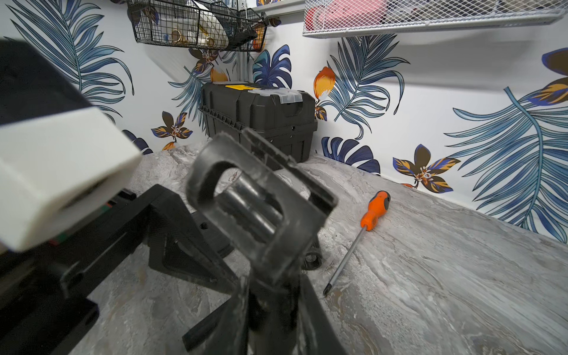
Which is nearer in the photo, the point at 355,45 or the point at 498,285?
the point at 498,285

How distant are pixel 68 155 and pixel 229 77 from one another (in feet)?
2.821

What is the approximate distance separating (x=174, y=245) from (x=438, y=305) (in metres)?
0.317

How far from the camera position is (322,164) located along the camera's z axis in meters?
0.598

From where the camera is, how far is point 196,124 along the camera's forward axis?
2.570 feet

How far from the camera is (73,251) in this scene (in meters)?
0.103

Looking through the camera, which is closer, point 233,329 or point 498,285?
point 233,329

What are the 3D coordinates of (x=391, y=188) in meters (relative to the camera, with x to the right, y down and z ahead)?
(0.288, 0.034, 0.492)

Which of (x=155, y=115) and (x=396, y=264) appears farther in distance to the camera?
(x=155, y=115)

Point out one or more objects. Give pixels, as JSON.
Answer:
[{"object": "black U-shaped microphone clip", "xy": [255, 208]}]

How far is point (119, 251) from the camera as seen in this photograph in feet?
0.417

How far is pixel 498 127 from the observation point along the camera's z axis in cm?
38.5

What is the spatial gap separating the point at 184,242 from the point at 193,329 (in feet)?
0.416

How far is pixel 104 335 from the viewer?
21.1 cm

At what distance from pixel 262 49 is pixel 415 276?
786 mm

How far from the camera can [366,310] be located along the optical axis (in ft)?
0.793

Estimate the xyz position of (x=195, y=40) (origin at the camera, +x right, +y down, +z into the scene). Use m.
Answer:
(-0.230, -0.357, 0.570)

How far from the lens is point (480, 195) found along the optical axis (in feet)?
1.426
